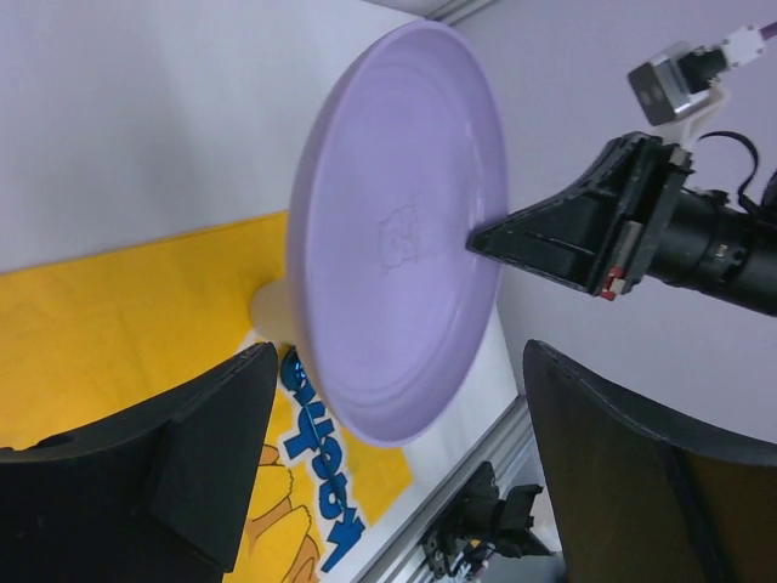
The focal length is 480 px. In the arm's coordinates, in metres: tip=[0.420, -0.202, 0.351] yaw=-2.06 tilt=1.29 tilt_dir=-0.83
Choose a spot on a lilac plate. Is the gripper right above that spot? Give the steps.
Lilac plate: at (401, 243)
Spot straight below the gripper: (320, 362)
Error right in the image ≈ 0.064 m
Error up in the image ≈ 0.068 m
Image right, in the arm's axes = (cos(yaw), sin(yaw)) = (cos(-2.06), sin(-2.06)) = (-0.470, -0.883)
Image up, in the arm's axes = (-sin(yaw), cos(yaw)) = (0.883, -0.470)
Move = error right × image right + error up × image up = 0.064 × (-0.470, -0.883) + 0.068 × (0.883, -0.470) = (0.030, -0.088) m
New position = tip + move = (0.420, -0.202) + (0.030, -0.088) = (0.450, -0.290) m
Distance to move = √(0.030² + (-0.088)²) = 0.093 m
Lined up (within 0.02 m)? 0.093 ≥ 0.02, so no
